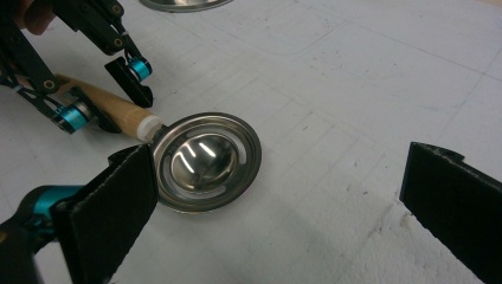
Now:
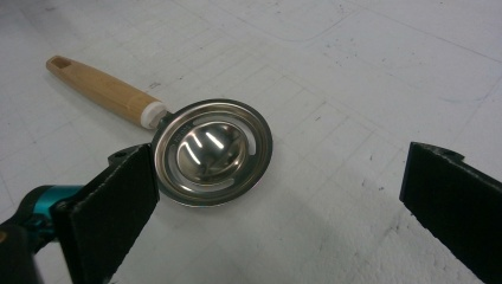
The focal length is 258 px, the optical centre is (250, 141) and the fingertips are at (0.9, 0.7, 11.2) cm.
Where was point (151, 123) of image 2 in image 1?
[147, 135]
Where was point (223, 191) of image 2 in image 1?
[215, 198]
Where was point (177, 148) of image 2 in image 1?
[171, 159]
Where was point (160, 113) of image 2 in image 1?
[155, 126]
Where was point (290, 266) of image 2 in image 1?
[279, 269]
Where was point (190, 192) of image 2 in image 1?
[183, 199]
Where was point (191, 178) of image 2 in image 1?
[184, 186]
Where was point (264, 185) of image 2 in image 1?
[254, 192]
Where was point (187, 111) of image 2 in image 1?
[181, 124]
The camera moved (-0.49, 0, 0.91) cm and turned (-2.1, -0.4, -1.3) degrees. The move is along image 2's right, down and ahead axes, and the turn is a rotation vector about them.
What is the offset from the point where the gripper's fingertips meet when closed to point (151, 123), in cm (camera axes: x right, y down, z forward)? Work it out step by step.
Same point in image 1: (147, 135)
Lens distortion: small
With the camera's turn undone = (147, 135) rotated by (2.1, 0.4, 1.3) degrees = (149, 123)
Shift in x = 149 - 151 = -2 px, too small to triangulate
Estimated depth ≈ 16.2 cm
Right of the camera = (x - centre x) * depth / focal length = (151 - 250) * 16.2 / 258 = -6.2 cm
Down from the camera = (y - centre y) * depth / focal length = (123 - 141) * 16.2 / 258 = -1.1 cm
From the fingertips = (right, down, depth) - fingertips = (-6.2, -1.1, 16.2) - (0.9, 0.7, 11.2) = (-7.1, -1.8, 5.0) cm
Between the fingers? no
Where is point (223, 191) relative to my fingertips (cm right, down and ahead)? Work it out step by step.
Same point in image 1: (215, 198)
Lens distortion: small
With the camera's turn undone = (215, 198) rotated by (2.1, 0.4, 1.3) degrees = (216, 187)
Shift in x = 216 - 223 = -7 px, too small to triangulate
Estimated depth ≈ 13.7 cm
Right of the camera = (x - centre x) * depth / focal length = (223 - 250) * 13.7 / 258 = -1.4 cm
Down from the camera = (y - centre y) * depth / focal length = (191 - 141) * 13.7 / 258 = 2.7 cm
From the fingertips = (right, down, depth) - fingertips = (-1.4, 2.7, 13.7) - (0.9, 0.7, 11.2) = (-2.3, 2.0, 2.5) cm
Between the fingers? no
